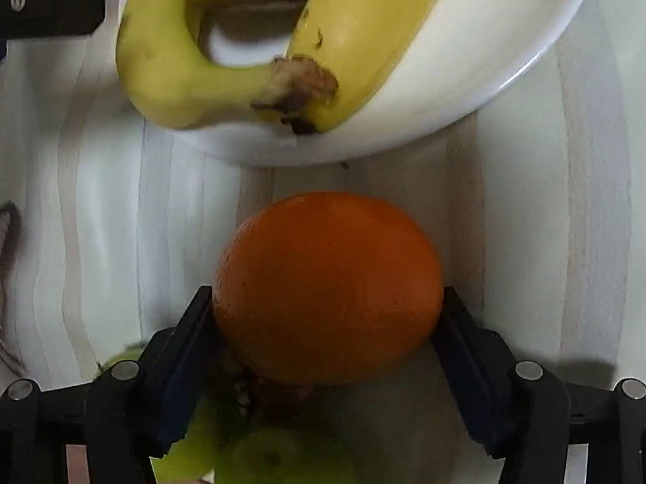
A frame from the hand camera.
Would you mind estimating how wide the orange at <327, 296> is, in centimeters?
Something like 5.8cm.
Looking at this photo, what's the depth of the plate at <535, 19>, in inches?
3.4in, roughly.
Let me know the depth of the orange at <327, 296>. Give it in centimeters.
Roughly 8.2cm.
